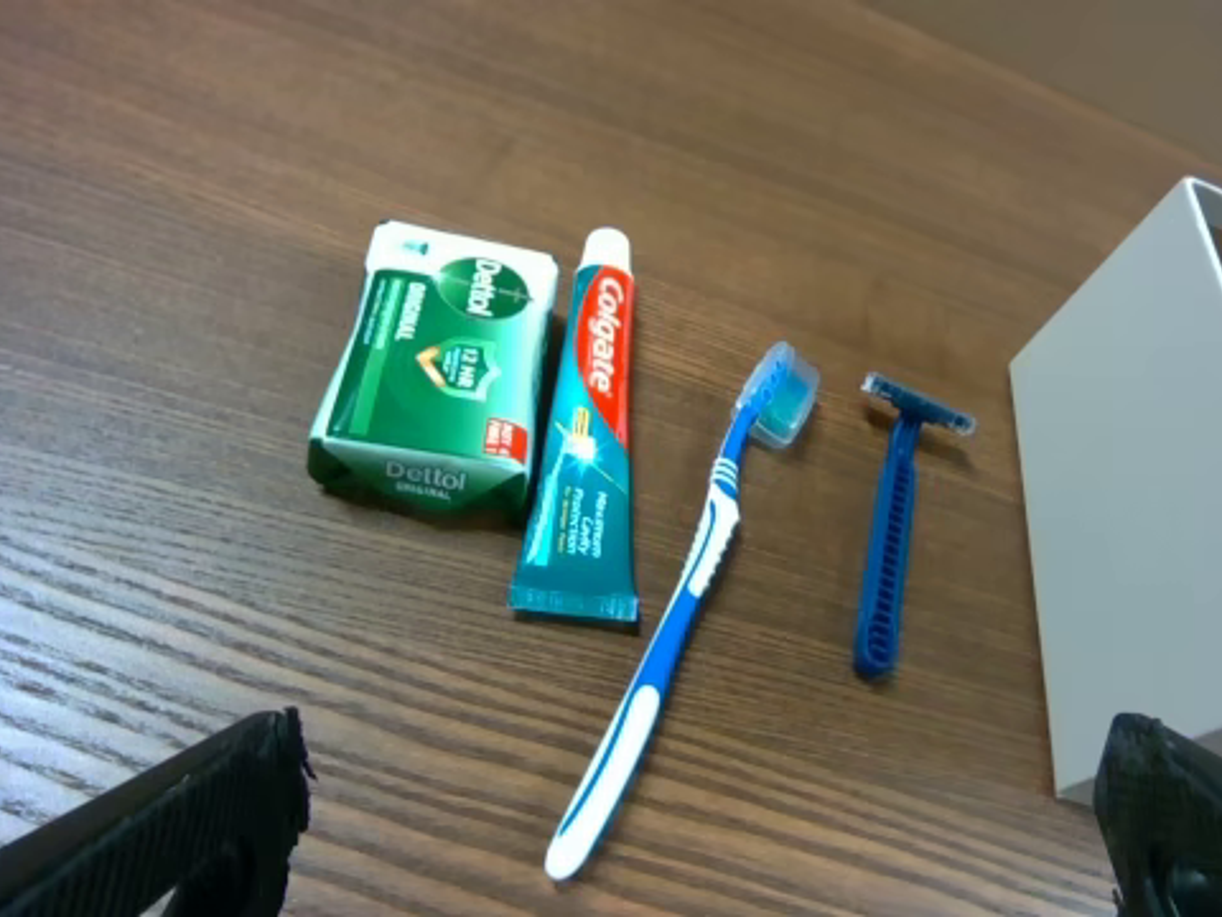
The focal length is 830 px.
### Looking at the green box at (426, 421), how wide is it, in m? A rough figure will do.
0.05m

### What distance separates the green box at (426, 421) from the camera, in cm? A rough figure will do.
22cm

